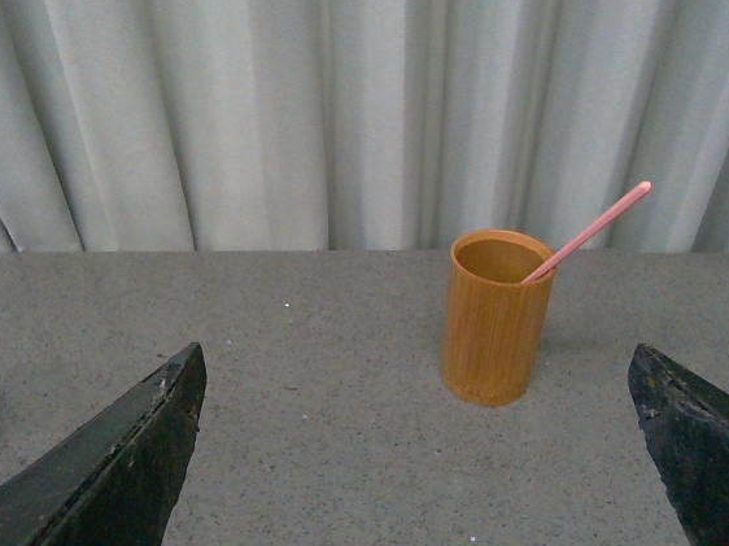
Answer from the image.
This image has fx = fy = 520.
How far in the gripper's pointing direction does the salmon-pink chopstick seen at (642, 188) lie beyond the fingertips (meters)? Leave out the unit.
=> 0.224
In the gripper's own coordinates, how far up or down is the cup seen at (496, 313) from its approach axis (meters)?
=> down 0.170
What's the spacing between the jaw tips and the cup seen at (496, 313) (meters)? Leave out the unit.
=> 0.300
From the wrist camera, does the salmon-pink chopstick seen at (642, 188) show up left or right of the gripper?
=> right
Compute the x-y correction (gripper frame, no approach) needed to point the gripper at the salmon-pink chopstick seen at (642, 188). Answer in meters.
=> right 0.168, then down 0.065
